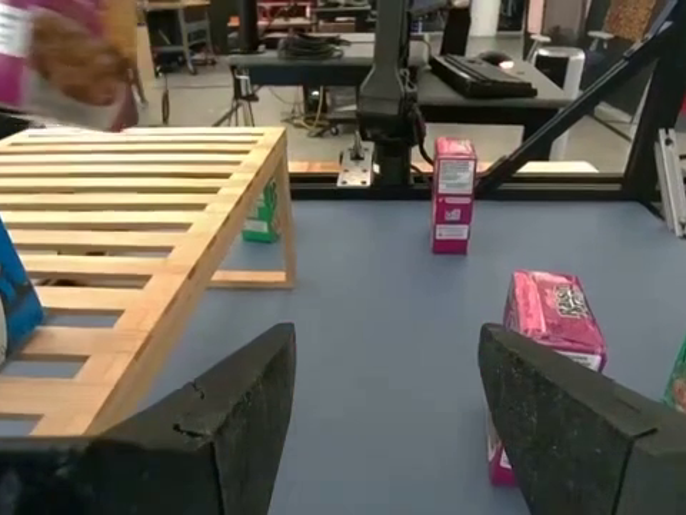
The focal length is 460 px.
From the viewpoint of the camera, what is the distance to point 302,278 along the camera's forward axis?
0.52 meters

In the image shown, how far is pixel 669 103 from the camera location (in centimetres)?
61.5

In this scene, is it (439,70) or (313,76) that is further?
(439,70)

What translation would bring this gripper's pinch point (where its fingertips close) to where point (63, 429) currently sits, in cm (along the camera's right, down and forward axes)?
(-9.4, 3.1, 2.7)

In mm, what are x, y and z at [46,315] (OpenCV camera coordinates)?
(-122, 24, 191)

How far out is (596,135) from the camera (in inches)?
139.20

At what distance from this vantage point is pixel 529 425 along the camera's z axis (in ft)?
0.27

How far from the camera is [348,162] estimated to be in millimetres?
787

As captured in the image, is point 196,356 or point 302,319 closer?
point 196,356

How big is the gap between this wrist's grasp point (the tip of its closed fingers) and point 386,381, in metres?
0.29

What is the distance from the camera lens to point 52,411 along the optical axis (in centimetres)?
14.2

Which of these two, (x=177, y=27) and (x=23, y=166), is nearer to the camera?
(x=23, y=166)

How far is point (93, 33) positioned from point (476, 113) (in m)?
0.93

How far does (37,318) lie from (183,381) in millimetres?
228

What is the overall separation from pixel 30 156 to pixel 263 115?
4.37 meters

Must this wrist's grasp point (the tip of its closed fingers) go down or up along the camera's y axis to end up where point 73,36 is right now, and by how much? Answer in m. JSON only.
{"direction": "up", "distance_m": 0.127}

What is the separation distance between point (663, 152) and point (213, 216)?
63.5cm

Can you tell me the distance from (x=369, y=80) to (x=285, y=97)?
4676 mm

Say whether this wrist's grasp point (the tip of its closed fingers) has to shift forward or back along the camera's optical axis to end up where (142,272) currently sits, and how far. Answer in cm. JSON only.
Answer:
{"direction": "forward", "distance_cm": 10.4}

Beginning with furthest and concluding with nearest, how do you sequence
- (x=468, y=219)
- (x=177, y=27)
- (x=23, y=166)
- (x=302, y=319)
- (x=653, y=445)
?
(x=177, y=27), (x=468, y=219), (x=302, y=319), (x=23, y=166), (x=653, y=445)

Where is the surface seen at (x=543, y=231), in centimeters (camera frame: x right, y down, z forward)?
(26.3, -3.4, 60.3)

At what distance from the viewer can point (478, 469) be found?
12.24 inches

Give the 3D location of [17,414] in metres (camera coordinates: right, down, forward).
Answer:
(-0.100, 0.048, 0.142)

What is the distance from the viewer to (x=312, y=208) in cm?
68.1

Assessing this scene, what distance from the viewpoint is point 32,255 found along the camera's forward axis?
23.5 centimetres

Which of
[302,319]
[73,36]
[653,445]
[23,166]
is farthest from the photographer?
[302,319]

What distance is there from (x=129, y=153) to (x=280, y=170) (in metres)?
0.13
